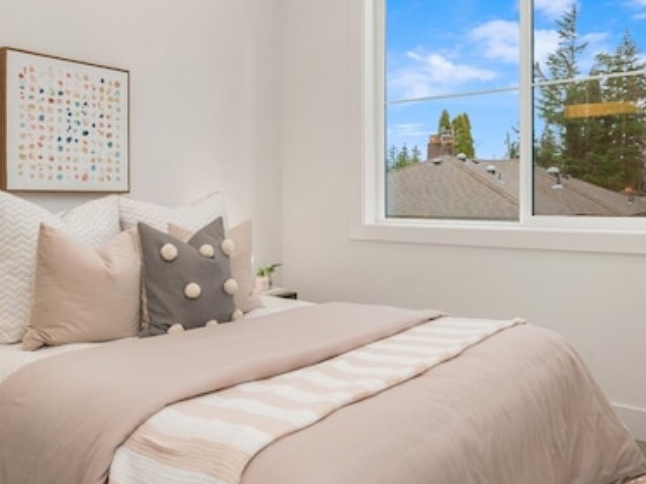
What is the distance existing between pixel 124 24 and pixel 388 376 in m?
2.32

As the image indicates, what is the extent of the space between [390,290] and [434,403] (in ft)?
7.10

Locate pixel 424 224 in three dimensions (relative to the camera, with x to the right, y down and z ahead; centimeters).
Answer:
(56, -10, 360)

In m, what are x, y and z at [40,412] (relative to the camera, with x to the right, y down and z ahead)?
(-0.66, 0.40, 1.57)

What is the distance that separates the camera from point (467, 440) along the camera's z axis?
4.77 ft

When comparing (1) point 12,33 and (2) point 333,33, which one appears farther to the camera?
(2) point 333,33

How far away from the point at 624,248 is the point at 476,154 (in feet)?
3.04

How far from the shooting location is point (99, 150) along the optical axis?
3008 millimetres

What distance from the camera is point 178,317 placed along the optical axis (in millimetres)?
2270

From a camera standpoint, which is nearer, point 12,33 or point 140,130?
point 12,33

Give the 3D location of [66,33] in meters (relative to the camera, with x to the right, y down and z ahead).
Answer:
(-1.16, -0.94, 2.88)

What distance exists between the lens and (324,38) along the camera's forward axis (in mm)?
3822

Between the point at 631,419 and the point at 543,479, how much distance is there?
1.43 metres

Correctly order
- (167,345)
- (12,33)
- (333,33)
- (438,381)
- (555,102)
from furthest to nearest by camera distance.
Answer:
(333,33) > (555,102) > (12,33) > (167,345) > (438,381)

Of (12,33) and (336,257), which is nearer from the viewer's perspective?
(12,33)

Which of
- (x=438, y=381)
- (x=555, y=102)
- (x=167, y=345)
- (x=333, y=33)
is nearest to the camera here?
(x=438, y=381)

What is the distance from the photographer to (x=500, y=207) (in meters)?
3.39

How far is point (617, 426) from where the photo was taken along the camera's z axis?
2143 millimetres

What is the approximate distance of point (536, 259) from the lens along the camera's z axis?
314cm

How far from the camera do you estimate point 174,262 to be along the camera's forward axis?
230cm

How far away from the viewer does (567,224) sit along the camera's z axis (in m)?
3.15

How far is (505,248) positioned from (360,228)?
2.80 ft
